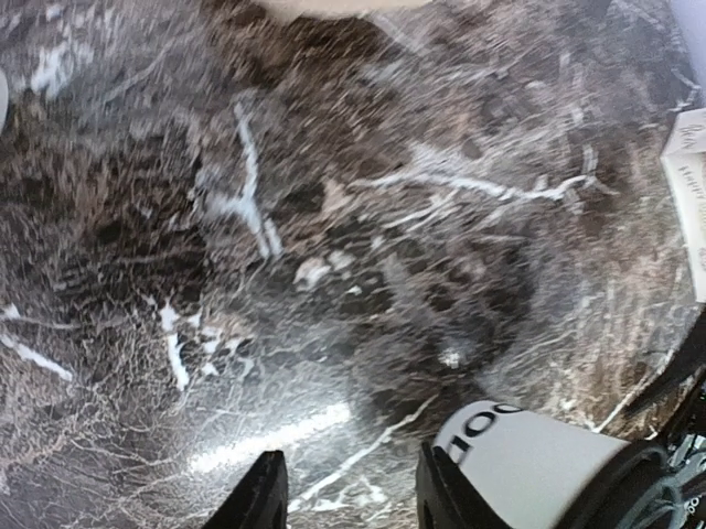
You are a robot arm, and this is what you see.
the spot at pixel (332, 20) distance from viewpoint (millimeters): 164
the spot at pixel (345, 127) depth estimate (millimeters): 170
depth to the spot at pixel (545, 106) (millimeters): 214
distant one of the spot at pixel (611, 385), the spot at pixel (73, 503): spot at pixel (611, 385)
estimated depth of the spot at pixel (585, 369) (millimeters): 246
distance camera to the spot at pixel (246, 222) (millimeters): 159
